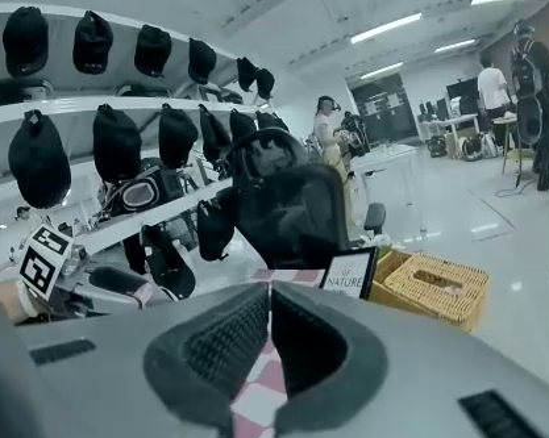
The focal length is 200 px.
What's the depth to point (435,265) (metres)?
0.348m

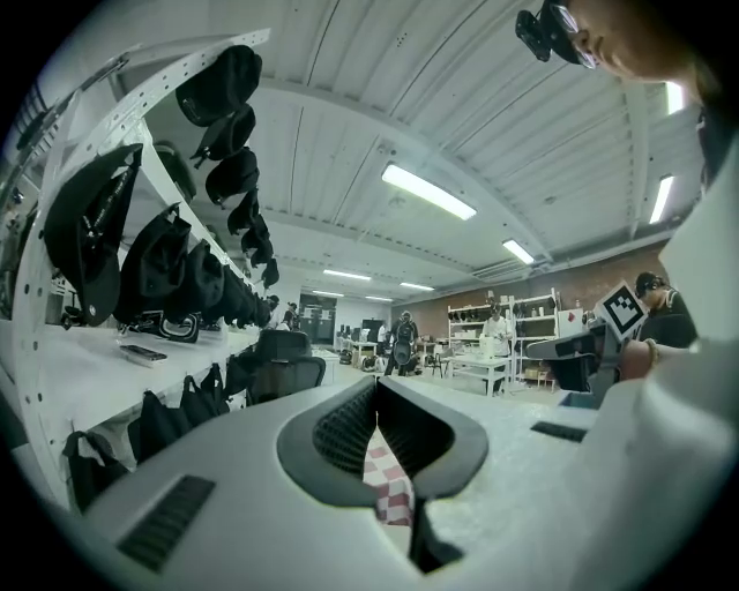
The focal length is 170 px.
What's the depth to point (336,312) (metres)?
5.019m

